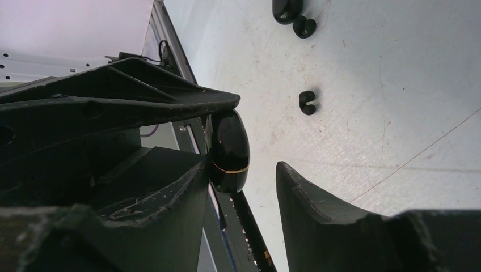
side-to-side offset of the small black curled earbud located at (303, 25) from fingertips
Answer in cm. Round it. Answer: Right 7 cm.
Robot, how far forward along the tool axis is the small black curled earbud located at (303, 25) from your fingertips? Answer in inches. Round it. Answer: 7 in.
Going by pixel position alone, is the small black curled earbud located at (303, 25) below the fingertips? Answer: No.
